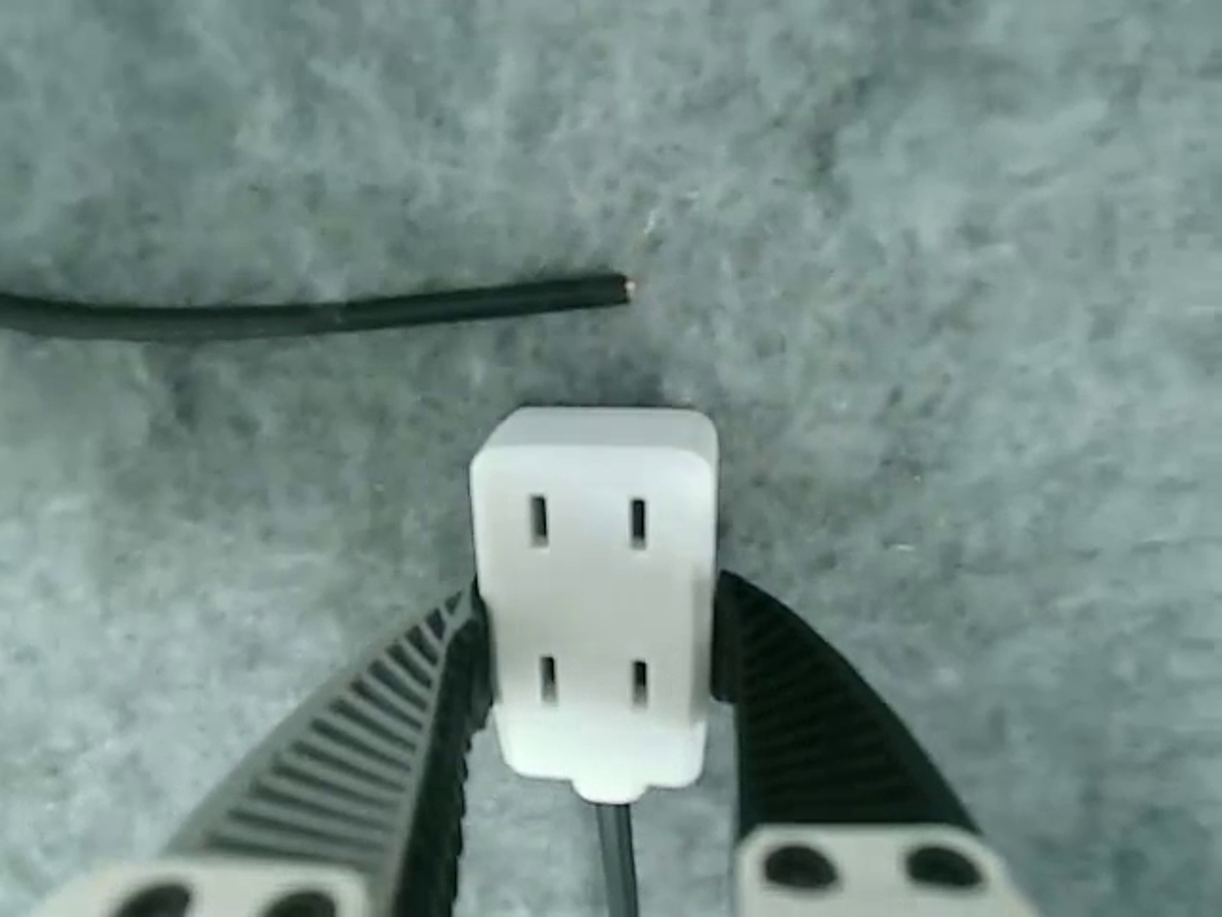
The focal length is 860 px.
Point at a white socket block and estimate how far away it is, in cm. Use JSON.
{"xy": [592, 497], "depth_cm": 10.5}
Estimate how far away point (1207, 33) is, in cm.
10.2
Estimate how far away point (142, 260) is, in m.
0.114
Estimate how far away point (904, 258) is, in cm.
11.2
